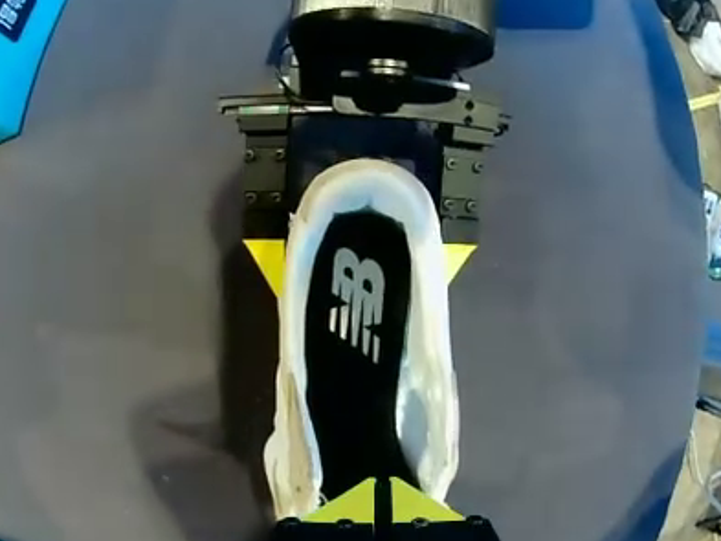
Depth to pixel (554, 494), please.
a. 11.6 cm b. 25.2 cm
b
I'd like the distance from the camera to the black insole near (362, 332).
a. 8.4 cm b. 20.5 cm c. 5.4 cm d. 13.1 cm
b
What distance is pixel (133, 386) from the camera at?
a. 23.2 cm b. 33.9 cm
a
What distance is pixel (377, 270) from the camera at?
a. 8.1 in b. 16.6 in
a
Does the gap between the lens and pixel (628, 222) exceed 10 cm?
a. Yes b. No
a
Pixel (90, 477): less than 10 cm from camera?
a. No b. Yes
a
